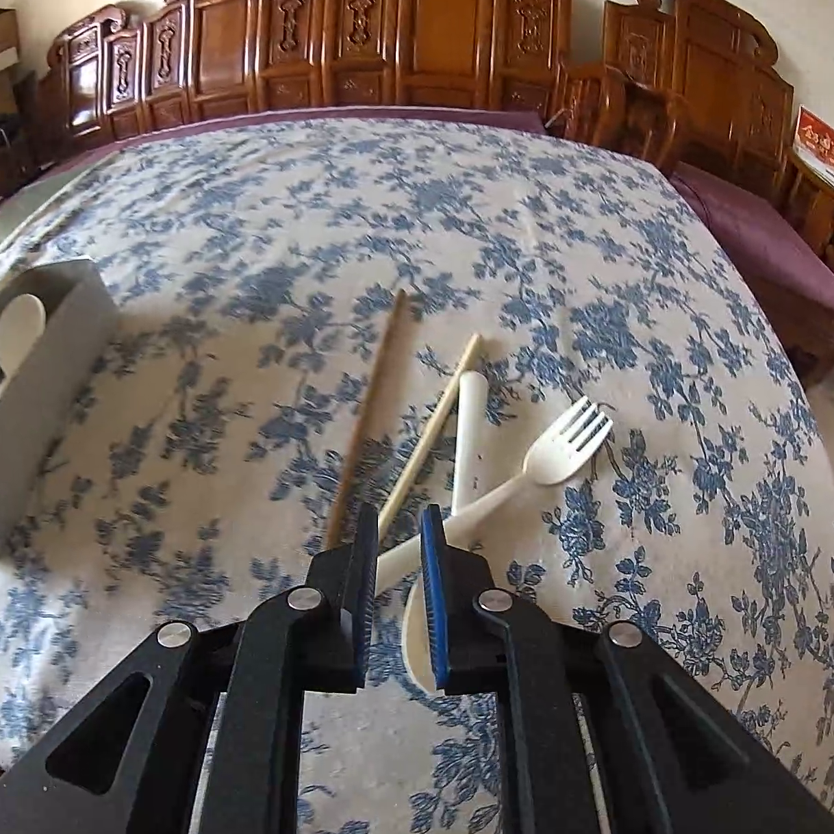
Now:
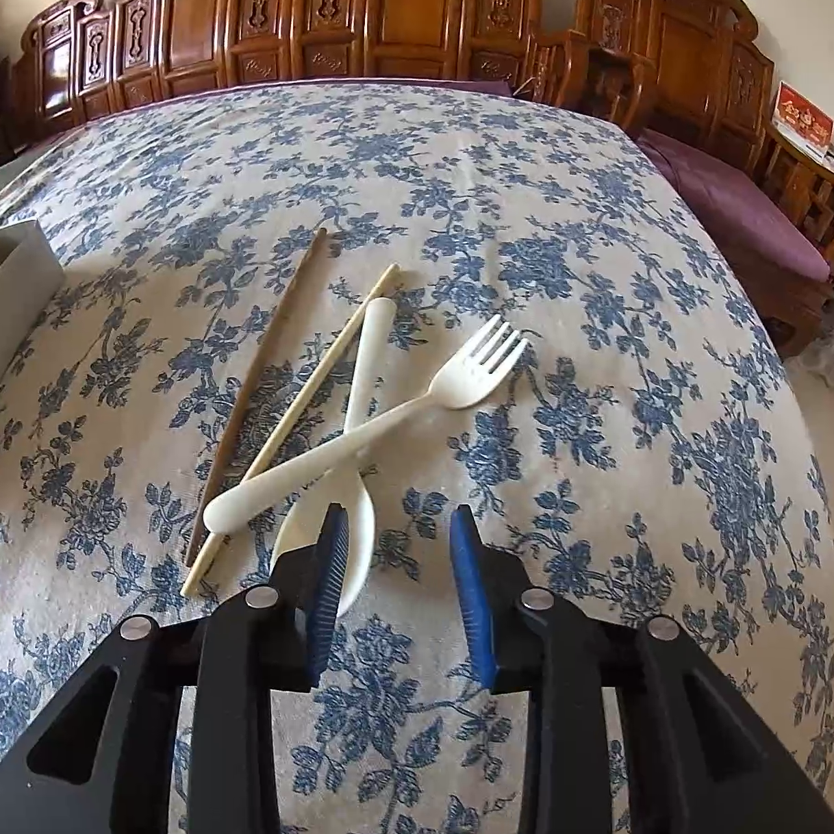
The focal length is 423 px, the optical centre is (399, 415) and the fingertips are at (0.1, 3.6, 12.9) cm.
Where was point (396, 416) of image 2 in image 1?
[500, 495]
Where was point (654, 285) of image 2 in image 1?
[706, 349]
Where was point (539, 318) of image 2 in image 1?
[612, 389]
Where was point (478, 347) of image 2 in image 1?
[567, 426]
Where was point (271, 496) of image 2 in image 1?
[391, 576]
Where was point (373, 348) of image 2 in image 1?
[472, 426]
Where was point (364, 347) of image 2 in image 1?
[463, 425]
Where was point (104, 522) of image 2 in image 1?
[205, 595]
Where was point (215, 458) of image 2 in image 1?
[324, 534]
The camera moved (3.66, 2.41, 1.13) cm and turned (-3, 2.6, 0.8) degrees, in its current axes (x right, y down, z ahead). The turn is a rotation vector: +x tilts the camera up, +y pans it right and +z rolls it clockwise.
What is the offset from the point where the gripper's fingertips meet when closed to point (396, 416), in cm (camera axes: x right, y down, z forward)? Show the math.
Same point in image 1: (500, 495)
Lens distortion: small
With the camera's turn undone = (500, 495) rotated by (3, -2.6, -0.8) degrees = (480, 470)
Parallax in x = 480 − 396 = 84 px
Pixels from centre = 480 − 399 = 81 px
Depth = (focal length × move right − pixels from centre × move ahead) ÷ parallax = (423 × 3.66 − 81 × 1.13) ÷ 84 = (1548.18 − 91.53) ÷ 84 = 1456.65 ÷ 84 = 17.3 cm
Right of the camera = (x − centre x) × depth ÷ focal length = (396 − 399) × 17.3 ÷ 423 = -0.1 cm
Down from the camera = (y − centre y) × depth ÷ focal length = (416 − 415) × 17.3 ÷ 423 = 0.0 cm
From the fingertips = (right, down, depth) − fingertips = (-0.1, 0.0, 17.3) − (0.1, 3.6, 12.9) = (-0.2, -3.6, 4.4) cm
Would closing now pinch that exact spot? no
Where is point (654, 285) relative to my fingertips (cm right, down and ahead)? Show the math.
Same point in image 1: (706, 349)
Lens distortion: too large to triangulate
Depth by eye ≈ 23.9 cm
Right of the camera ≈ 17.4 cm
Down from the camera ≈ -8.8 cm
From the fingertips = (right, down, depth) − fingertips = (17.4, -8.8, 23.9) − (0.1, 3.6, 12.9) = (17.3, -12.4, 11.0) cm
Would closing now pinch that exact spot? no
